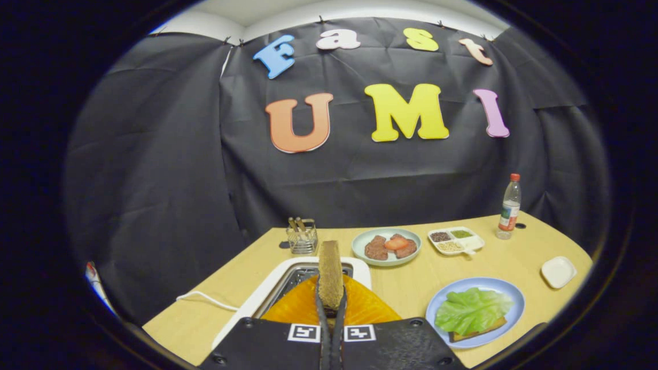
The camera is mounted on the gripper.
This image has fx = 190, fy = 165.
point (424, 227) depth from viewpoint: 61 cm
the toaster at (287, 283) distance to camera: 17 cm
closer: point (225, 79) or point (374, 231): point (374, 231)
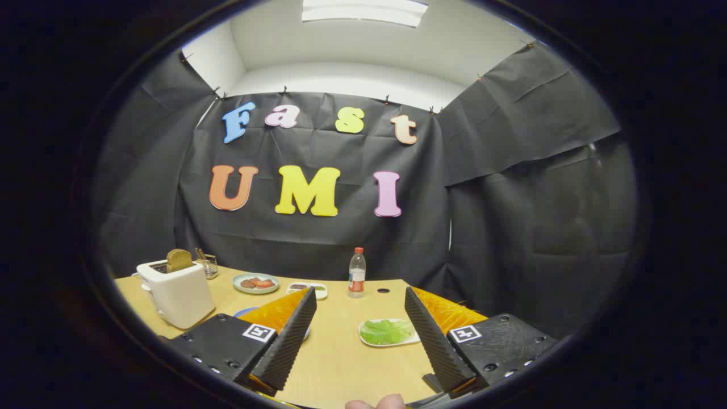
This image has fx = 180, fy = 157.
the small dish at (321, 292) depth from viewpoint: 62 cm
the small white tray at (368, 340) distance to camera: 32 cm
